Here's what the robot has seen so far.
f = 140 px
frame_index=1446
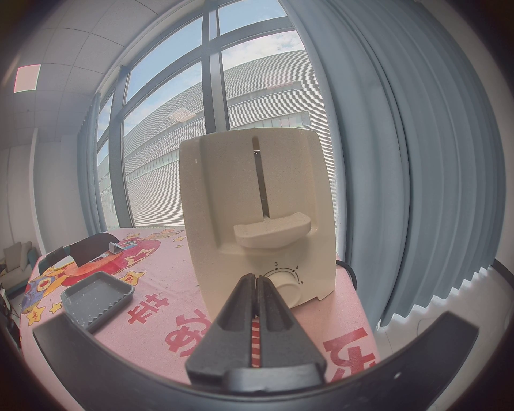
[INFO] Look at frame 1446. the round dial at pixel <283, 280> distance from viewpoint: 9.4 cm.
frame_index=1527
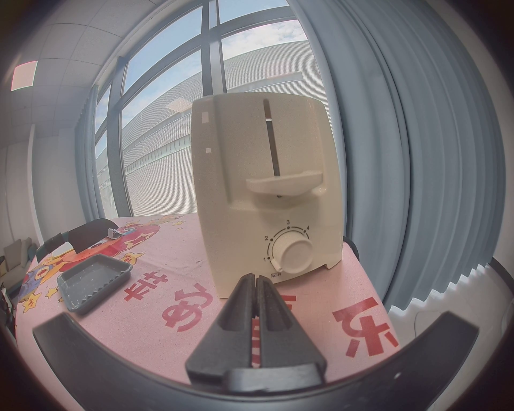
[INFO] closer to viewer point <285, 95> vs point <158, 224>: Point <285, 95>.
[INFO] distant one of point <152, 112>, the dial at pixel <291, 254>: Point <152, 112>.
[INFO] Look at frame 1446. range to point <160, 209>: 109.4 cm.
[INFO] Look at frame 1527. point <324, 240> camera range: 11.0 cm.
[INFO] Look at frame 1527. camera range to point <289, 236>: 9.5 cm.
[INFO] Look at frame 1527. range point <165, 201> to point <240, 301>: 124.0 cm.
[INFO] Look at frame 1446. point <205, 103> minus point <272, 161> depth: 58.5 cm.
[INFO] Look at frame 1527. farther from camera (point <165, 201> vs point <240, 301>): Point <165, 201>.
